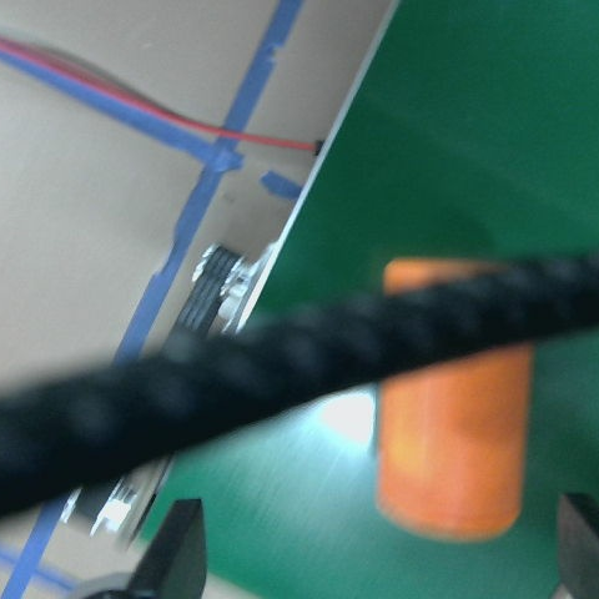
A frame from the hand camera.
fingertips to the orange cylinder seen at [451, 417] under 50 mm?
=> Yes.
